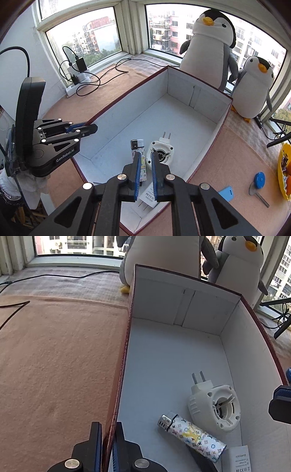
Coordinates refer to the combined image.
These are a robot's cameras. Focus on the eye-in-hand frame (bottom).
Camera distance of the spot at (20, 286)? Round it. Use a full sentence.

The spot at (20, 286) sits 14 in from the camera.

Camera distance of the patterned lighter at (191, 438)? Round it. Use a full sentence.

The patterned lighter at (191, 438) sits 7 in from the camera.

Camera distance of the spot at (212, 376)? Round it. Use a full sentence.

The spot at (212, 376) sits 11 in from the camera.

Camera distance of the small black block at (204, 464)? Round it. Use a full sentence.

The small black block at (204, 464) sits 7 in from the camera.

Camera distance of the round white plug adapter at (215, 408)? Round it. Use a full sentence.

The round white plug adapter at (215, 408) sits 7 in from the camera.

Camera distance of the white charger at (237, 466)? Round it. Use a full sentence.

The white charger at (237, 466) sits 7 in from the camera.

